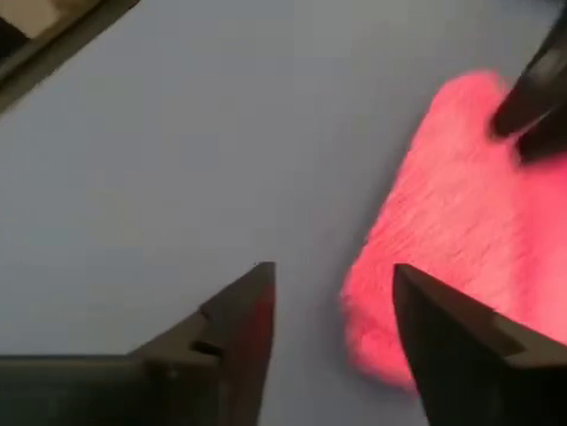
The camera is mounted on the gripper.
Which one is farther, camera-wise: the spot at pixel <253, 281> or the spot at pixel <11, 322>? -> the spot at pixel <11, 322>
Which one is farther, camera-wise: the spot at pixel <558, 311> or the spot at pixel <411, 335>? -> the spot at pixel <558, 311>
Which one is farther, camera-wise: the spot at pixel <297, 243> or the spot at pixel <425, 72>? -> the spot at pixel <425, 72>
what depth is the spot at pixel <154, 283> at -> 5.5 in
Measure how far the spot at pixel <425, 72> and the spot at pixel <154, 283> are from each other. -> 7.3 in
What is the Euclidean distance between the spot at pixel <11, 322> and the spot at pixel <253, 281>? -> 3.6 in
